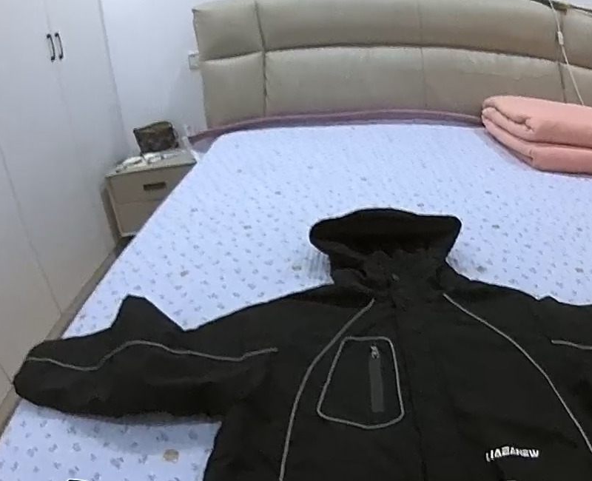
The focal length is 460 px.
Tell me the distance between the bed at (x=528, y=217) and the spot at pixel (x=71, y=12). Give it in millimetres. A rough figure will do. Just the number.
2007

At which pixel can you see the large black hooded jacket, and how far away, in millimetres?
(x=380, y=439), 497 millimeters

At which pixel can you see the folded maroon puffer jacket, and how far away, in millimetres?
not in this picture

